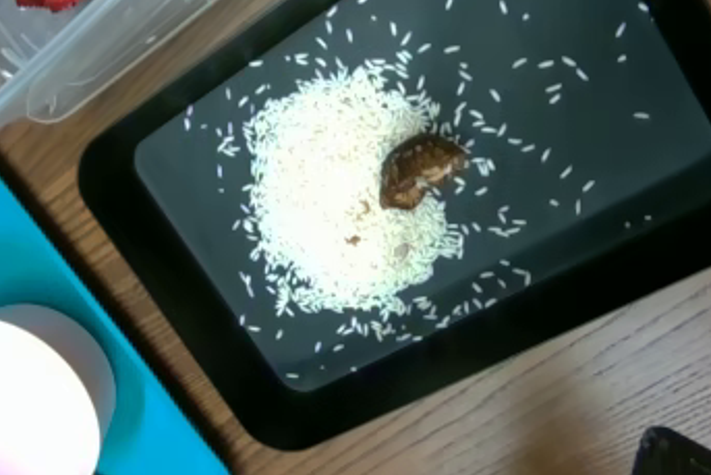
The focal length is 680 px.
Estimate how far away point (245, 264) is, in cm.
36.0
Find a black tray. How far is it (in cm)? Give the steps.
Position in the image: (658, 131)
Endpoints: (156, 297), (705, 4)
Apparent size = sqrt((705 - 156)^2 + (297 - 4)^2) = 622 px
Real size: about 27.6 cm
Depth = focal length * real size / apparent size = 680 * 27.6 / 622 = 30.2 cm
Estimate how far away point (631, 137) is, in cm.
30.1
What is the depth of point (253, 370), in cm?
37.2
